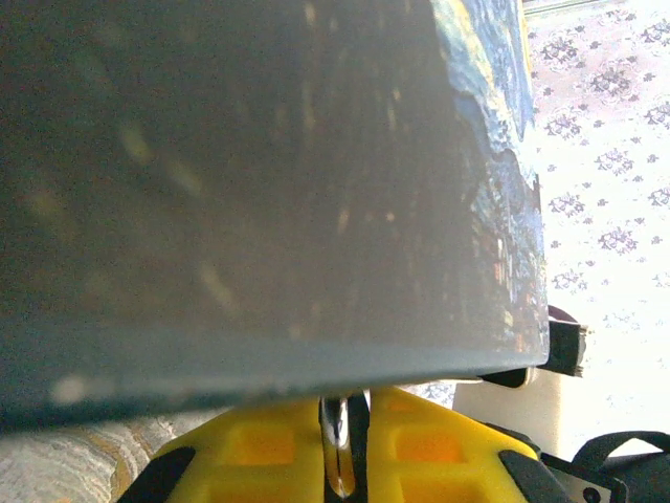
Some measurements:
the depth at the spot at <365, 384>? Answer: 60 mm
Depth of the spot at <565, 51> from the viewer? Answer: 599 mm
Which is the closer of the two, the spot at <653, 92> or the spot at <537, 375>? Answer: the spot at <537, 375>
the spot at <598, 411> vs the spot at <402, 453>, which is further away Answer: the spot at <598, 411>
The spot at <653, 123> is how far from the camera? Answer: 559 mm
Could you tell me how far apart the spot at <365, 384> and the spot at <565, 51> really are? Answer: 709 mm
